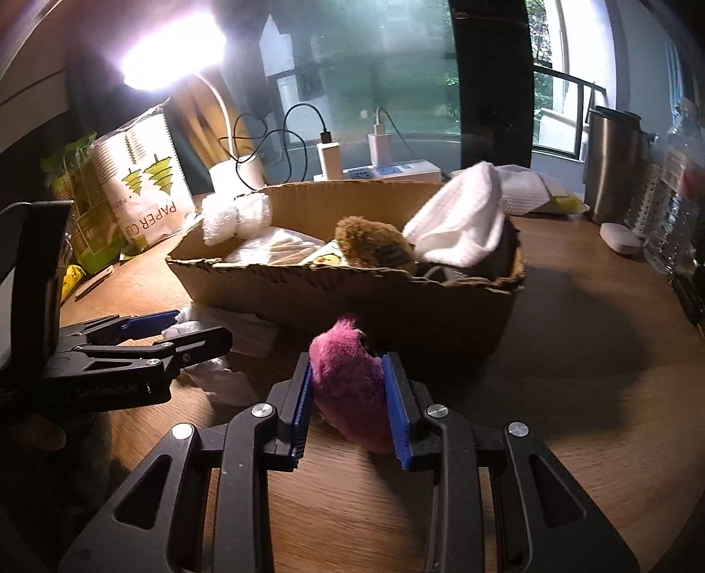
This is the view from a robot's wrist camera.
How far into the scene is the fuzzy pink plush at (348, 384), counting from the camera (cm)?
Around 10.3 cm.
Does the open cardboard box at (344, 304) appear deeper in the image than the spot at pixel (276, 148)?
No.
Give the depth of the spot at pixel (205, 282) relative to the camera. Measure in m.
Around 0.187 m.
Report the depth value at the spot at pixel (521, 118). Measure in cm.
Around 33.9 cm.
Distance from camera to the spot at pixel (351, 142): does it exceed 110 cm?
No.
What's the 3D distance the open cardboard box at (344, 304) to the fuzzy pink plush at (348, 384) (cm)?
Around 5.9 cm.
